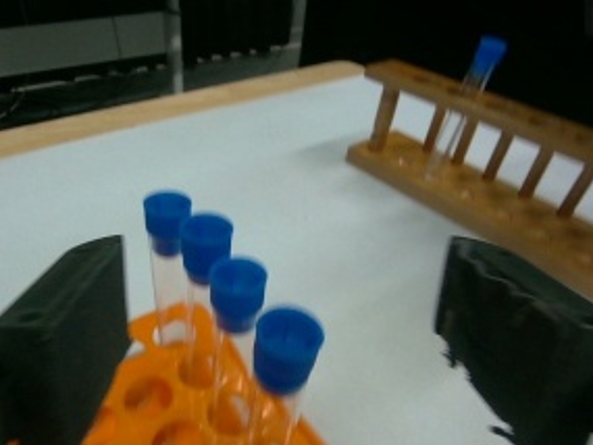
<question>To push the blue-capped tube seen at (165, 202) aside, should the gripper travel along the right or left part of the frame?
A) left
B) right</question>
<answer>A</answer>
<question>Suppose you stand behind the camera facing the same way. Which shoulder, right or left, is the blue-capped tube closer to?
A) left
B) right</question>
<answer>A</answer>
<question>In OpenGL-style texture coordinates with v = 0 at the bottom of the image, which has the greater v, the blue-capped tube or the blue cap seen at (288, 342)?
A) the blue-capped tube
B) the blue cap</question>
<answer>A</answer>
